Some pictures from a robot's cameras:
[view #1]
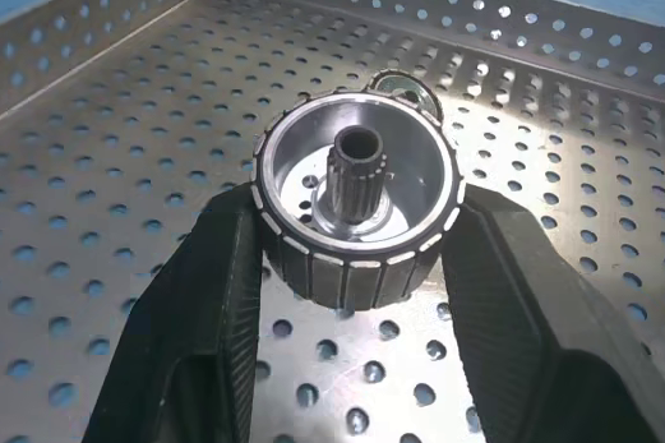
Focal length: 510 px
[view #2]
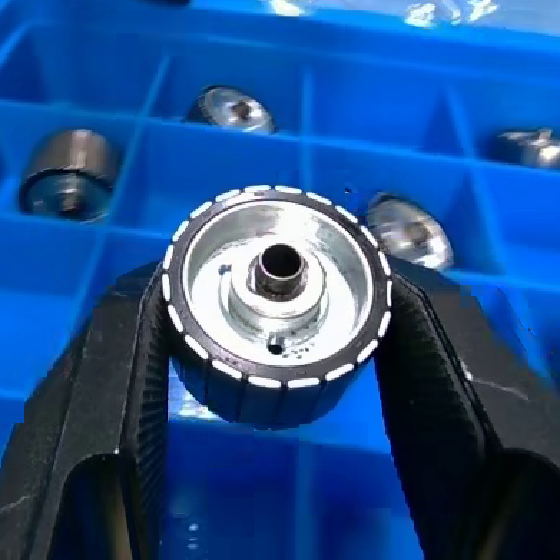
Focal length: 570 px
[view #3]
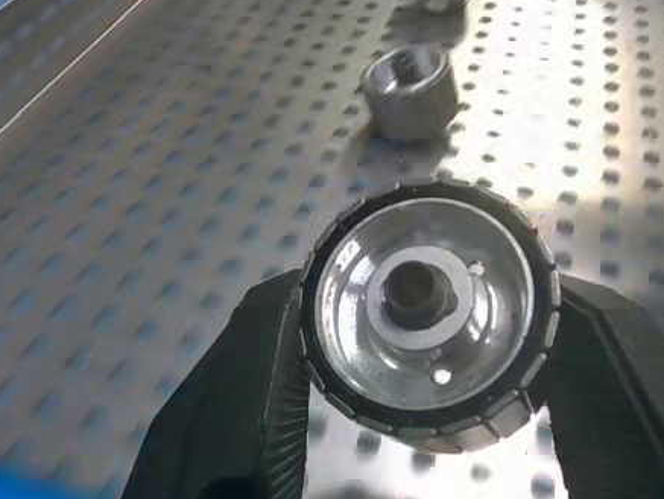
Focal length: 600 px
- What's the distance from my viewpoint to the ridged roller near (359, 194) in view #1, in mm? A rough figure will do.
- 85 millimeters
